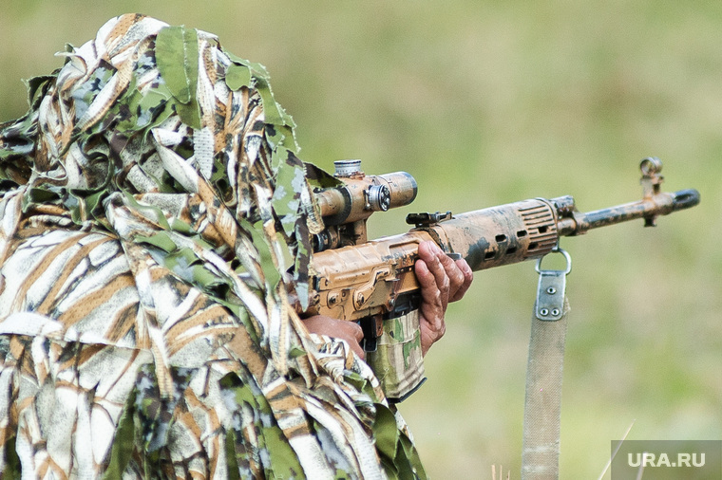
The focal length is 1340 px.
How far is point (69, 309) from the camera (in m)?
0.824
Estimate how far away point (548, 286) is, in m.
1.350
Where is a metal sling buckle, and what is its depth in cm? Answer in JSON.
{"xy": [552, 289], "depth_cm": 134.6}
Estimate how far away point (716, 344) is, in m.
1.919
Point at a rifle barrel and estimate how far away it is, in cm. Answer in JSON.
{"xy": [629, 212], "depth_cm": 144.3}
